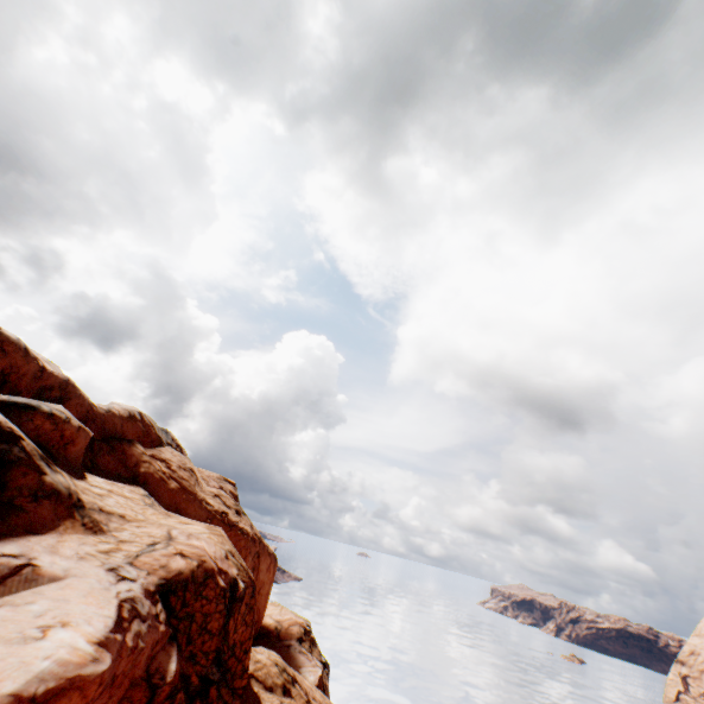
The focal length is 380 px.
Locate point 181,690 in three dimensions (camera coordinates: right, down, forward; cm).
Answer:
(-609, 1205, 1307)

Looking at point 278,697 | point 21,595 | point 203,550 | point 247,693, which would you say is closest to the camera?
point 21,595

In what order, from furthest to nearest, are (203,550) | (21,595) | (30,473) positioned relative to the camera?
1. (203,550)
2. (30,473)
3. (21,595)

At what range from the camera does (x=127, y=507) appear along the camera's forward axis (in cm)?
2038

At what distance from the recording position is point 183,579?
16.0 meters

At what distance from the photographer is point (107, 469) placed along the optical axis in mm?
24868

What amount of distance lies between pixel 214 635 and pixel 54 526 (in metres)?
8.13

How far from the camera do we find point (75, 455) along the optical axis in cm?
2202

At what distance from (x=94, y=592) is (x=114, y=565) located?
85.2 inches

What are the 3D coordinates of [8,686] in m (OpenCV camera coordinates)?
(-8.37, 8.19, 8.86)

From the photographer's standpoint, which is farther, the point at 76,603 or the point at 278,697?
the point at 278,697

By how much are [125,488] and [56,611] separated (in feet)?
43.9

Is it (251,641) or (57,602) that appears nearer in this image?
(57,602)

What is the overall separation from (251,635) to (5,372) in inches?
765

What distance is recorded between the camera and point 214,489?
3674 centimetres

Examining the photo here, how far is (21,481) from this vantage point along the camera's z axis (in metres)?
15.5

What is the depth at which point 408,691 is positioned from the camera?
2845 inches

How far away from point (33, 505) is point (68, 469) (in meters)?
4.54

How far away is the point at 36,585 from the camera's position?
12.5m

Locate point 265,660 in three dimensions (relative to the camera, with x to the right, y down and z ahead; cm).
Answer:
(-556, 1971, 2361)

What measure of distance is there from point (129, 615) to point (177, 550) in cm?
489

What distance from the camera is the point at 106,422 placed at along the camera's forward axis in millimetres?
26897

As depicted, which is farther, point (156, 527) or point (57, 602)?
point (156, 527)
